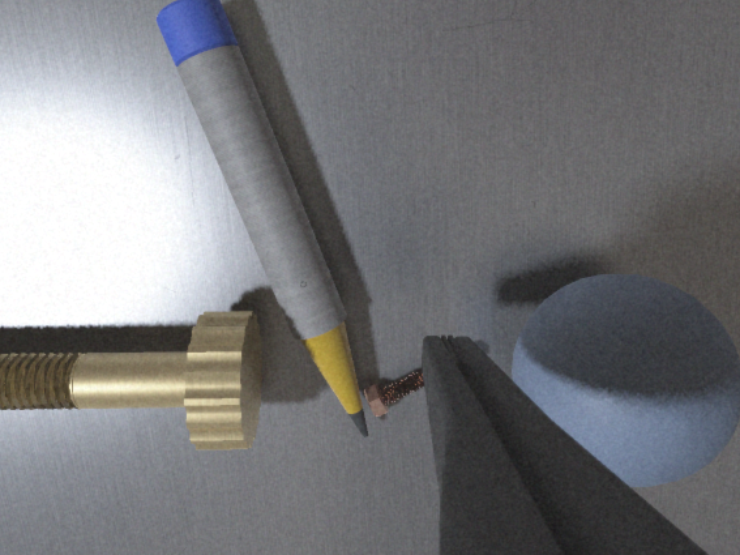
what depth is the point at 107,481 at
Report lengths in m. Answer in a sentence. The picture puts the point at 107,481 at a depth of 0.180 metres.
Depth check: is the ball located at 633,375 in front of the point at 477,290 from the camera's point of view? Return a boolean. True
For this image, is the marker located at 261,186 less than 0.06 metres away from the camera? Return a boolean. False
Please estimate how far the bolt located at 392,393 lies from the ball located at 633,375. Report lengths in m. Answer in a sentence. The straight-line distance between the bolt located at 392,393 and the ball located at 633,375 is 0.072 metres.
Length of the straight line joining the point at 25,337 and the marker located at 261,186 (m)? Answer in a sentence. The 3D distance between the point at 25,337 and the marker located at 261,186 comes to 0.093 metres.
Which is nearer to the camera, would you say: the bolt located at 392,393 or the point at 232,129? Answer in a sentence. From the camera's viewpoint, the closer of the bolt located at 392,393 and the point at 232,129 is the point at 232,129.
Which is closer to the camera if you compare the point at 416,158 and the point at 372,543? Answer in a sentence. For the point at 416,158 versus the point at 372,543, closer to the camera is the point at 416,158.
